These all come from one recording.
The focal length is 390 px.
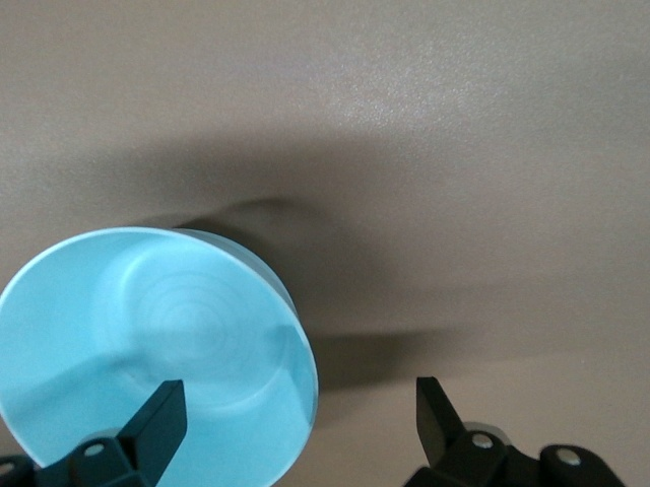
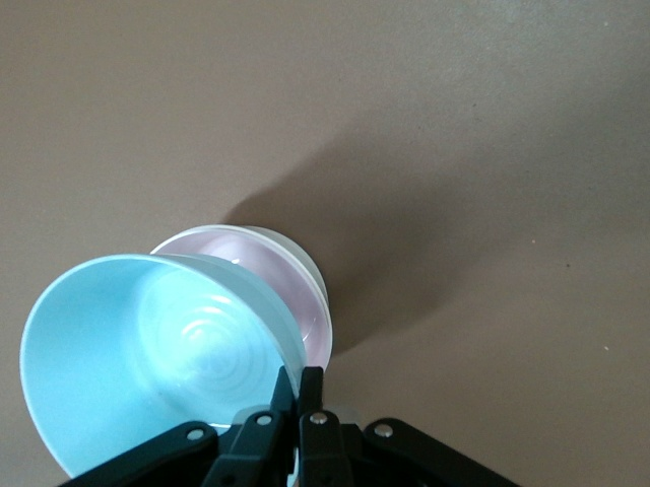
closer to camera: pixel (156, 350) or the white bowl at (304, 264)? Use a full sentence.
Between pixel (156, 350) and the white bowl at (304, 264), the one closer to the camera is pixel (156, 350).
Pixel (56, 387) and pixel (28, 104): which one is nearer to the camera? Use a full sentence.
Between pixel (56, 387) and pixel (28, 104), the one closer to the camera is pixel (56, 387).
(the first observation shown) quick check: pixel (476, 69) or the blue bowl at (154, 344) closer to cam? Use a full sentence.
Out of pixel (476, 69) and the blue bowl at (154, 344), closest to the camera is pixel (476, 69).
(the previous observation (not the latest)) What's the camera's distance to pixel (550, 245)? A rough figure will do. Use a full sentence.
Looking through the camera, pixel (550, 245) is about 0.17m away.
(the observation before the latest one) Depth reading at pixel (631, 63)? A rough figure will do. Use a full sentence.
Pixel (631, 63) appears at a camera distance of 0.15m.
